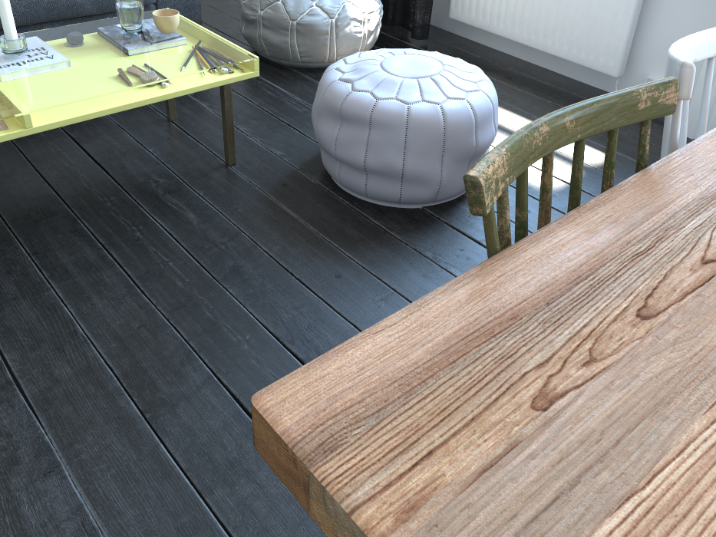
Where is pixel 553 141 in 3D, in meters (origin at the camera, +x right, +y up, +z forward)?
(0.26, 0.17, 0.87)

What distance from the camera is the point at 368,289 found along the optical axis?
183 centimetres

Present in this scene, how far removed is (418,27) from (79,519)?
2756 millimetres

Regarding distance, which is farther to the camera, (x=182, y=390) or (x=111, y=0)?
(x=111, y=0)

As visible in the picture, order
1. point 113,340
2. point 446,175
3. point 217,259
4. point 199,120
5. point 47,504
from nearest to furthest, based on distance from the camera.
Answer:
point 47,504, point 113,340, point 217,259, point 446,175, point 199,120

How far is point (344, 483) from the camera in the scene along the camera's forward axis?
1.77 ft

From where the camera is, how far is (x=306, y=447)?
1.85ft

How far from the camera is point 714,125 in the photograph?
2538 millimetres

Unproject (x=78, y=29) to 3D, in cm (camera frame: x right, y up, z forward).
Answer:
(-471, 402, 1112)

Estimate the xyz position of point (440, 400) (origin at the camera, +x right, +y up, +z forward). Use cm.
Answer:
(7, -11, 61)

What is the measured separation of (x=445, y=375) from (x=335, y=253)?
1.34 m

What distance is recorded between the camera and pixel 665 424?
598 mm

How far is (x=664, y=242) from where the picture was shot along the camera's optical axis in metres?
0.81

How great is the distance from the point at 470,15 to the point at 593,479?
10.2 ft

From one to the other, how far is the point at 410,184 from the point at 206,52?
9780 mm

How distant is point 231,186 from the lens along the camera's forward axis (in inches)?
87.2

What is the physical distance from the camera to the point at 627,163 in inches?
96.4

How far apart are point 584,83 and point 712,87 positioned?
655 mm

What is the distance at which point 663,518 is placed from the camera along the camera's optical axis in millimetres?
529

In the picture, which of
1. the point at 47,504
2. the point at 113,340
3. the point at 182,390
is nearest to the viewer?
the point at 47,504

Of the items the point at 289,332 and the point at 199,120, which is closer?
the point at 289,332

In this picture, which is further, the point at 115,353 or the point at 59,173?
the point at 59,173

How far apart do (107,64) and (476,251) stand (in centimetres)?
1017
